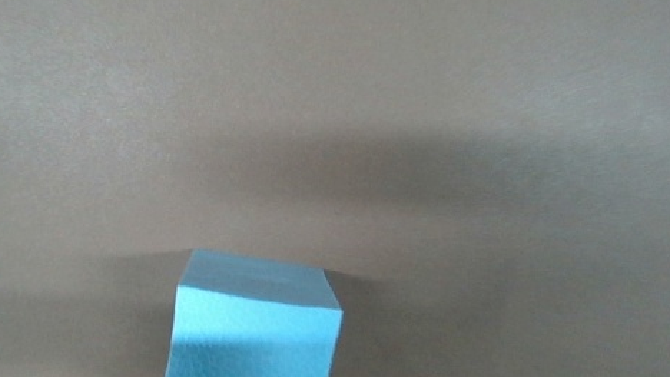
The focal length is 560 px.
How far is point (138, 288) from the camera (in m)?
0.256
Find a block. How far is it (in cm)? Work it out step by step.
Pixel: (251, 360)
Opposite edges: (171, 342), (330, 367)
Size in pixels = √((330 − 171)² + (367 − 342)²) = 161 px
True size ≈ 5.7 cm
Depth = focal length × true size / size in pixels = 560 × 5.7 / 161 = 19.8 cm
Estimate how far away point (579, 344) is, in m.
0.264
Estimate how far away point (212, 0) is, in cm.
23.8
